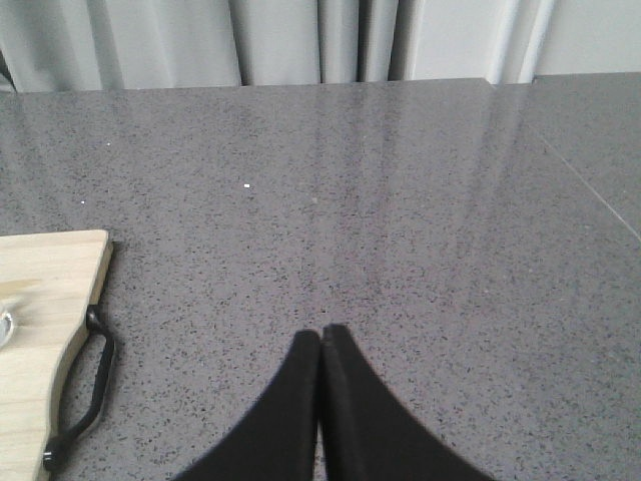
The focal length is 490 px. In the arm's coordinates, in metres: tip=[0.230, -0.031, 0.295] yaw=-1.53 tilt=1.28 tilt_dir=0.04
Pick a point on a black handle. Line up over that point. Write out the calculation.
Black handle: pixel (58, 445)
Going straight down, the gripper lands: below the picture
Offset right in the picture: about -0.147 m
Offset up in the picture: about 0.074 m
Picture right, in the arm's axes = (cos(yaw), sin(yaw)) = (cos(-1.53), sin(-1.53)) = (0.041, -0.999)
Picture up, in the arm's axes = (-sin(yaw), cos(yaw)) = (0.999, 0.041)
Move = offset right * picture right + offset up * picture up = -0.147 * (0.041, -0.999) + 0.074 * (0.999, 0.041) = (0.068, 0.150) m
Goal = tip + move = (0.230, -0.031) + (0.068, 0.150) = (0.298, 0.119) m
Distance to move = sqrt(0.068^2 + 0.150^2) = 0.165 m
Lined up before the move (within 0.02 m)? 0.165 >= 0.02, so no
